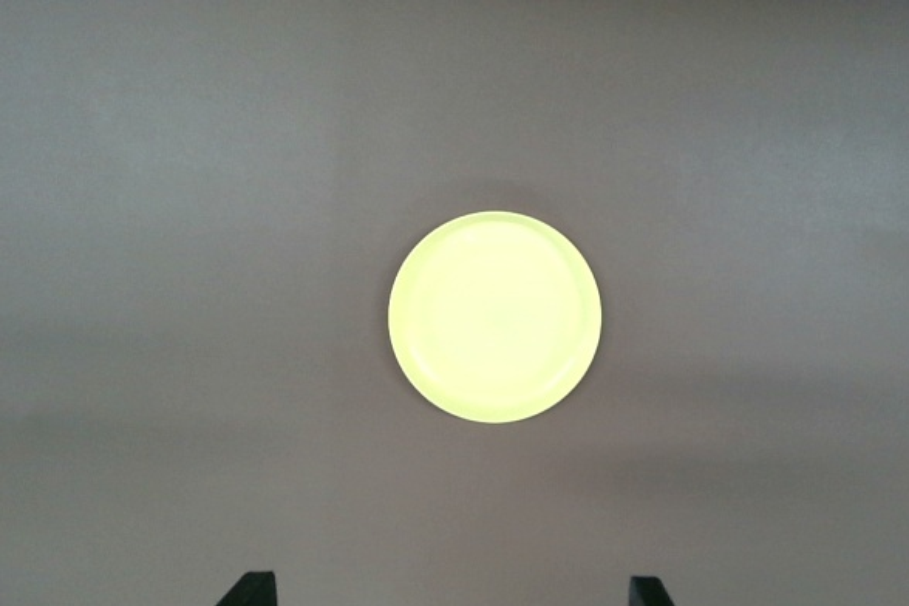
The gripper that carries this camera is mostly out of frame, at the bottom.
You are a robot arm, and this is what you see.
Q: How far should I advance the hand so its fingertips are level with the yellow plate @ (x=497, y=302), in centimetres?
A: ~37.9cm
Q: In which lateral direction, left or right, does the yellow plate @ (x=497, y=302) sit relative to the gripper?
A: right
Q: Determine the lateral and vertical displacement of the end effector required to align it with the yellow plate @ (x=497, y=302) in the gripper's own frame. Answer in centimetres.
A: right: 1.3cm, up: 8.0cm
